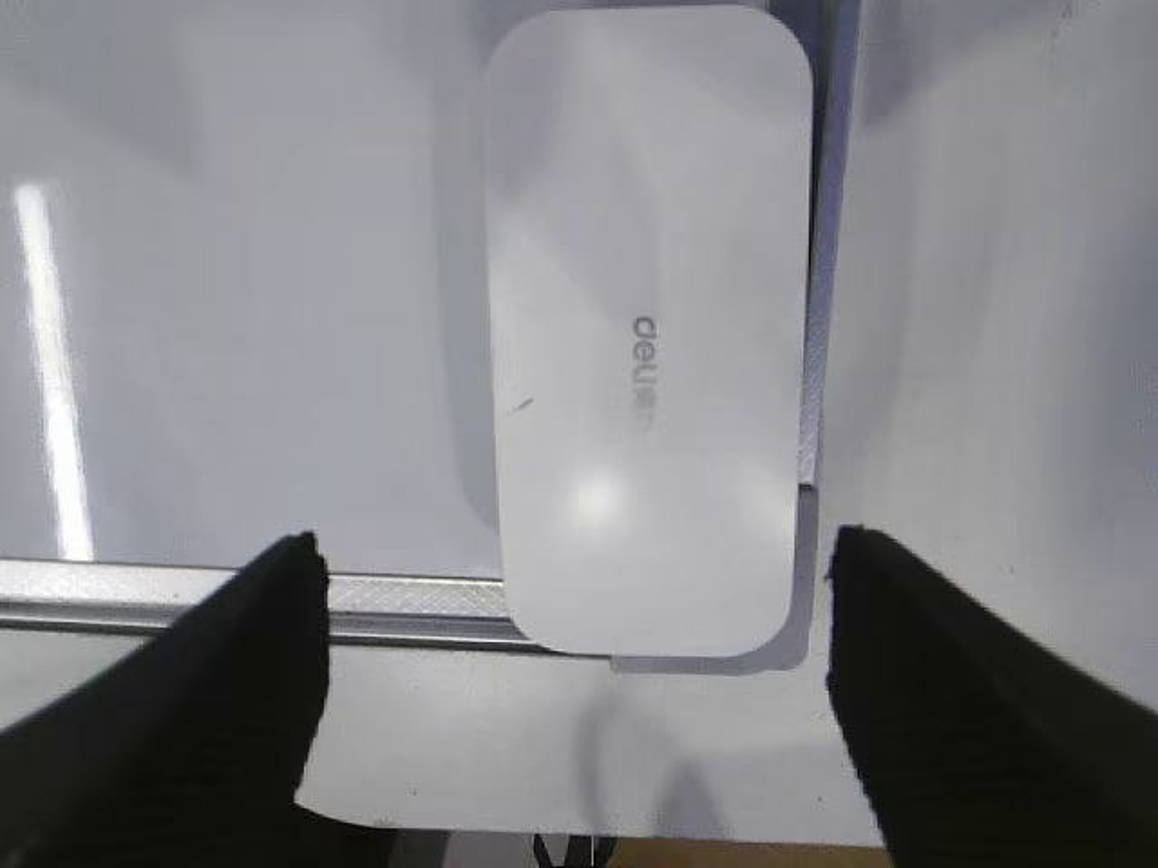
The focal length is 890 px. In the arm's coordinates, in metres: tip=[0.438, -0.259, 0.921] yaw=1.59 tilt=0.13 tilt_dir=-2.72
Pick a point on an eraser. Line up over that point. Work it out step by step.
Eraser: at (650, 324)
Where the gripper would land: (584, 430)
Error right in the picture: about 0.013 m
Error up in the picture: about 0.022 m
Picture right, in the arm's axes = (cos(yaw), sin(yaw)) = (cos(1.59), sin(1.59)) = (-0.019, 1.000)
Picture up, in the arm's axes = (-sin(yaw), cos(yaw)) = (-1.000, -0.019)
Move = error right * picture right + error up * picture up = 0.013 * (-0.019, 1.000) + 0.022 * (-1.000, -0.019) = (-0.022, 0.013) m
Goal = tip + move = (0.438, -0.259) + (-0.022, 0.013) = (0.416, -0.246) m
Length of the move = sqrt((-0.022)^2 + 0.013^2) = 0.026 m
Already lined up (within 0.02 m)? 0.026 >= 0.02, so no
